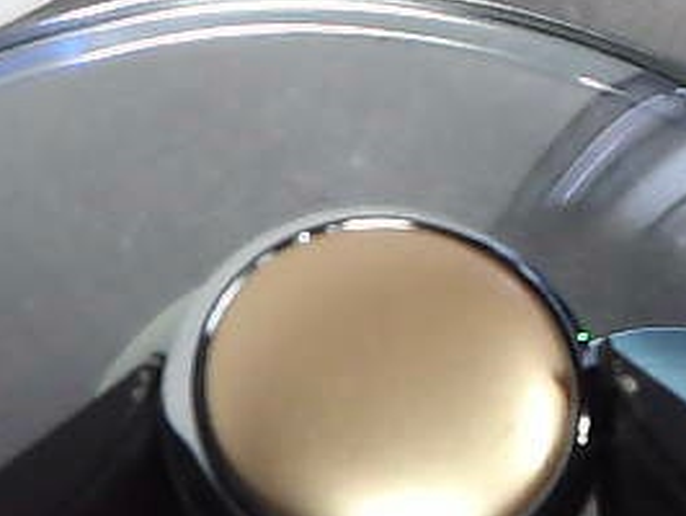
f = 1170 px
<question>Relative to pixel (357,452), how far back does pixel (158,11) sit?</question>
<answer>13.1 cm.</answer>
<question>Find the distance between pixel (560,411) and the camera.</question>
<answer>10.7 cm.</answer>
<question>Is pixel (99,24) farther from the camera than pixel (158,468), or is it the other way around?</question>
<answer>Pixel (99,24).</answer>
